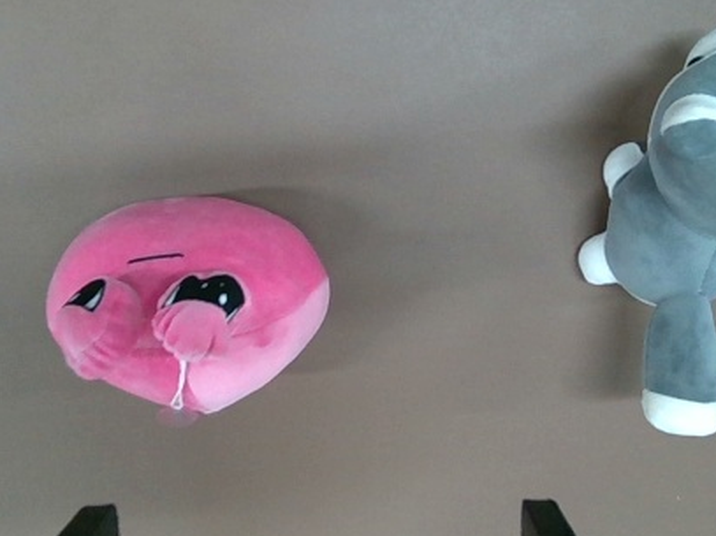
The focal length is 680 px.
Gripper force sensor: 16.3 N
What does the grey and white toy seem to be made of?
Soft plush fabric
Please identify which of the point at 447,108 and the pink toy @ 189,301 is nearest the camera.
pink toy @ 189,301
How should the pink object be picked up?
Grip its body gently, not the string
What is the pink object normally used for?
It is normally used for cuddling, playing or decoration.
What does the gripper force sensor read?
16.3 N
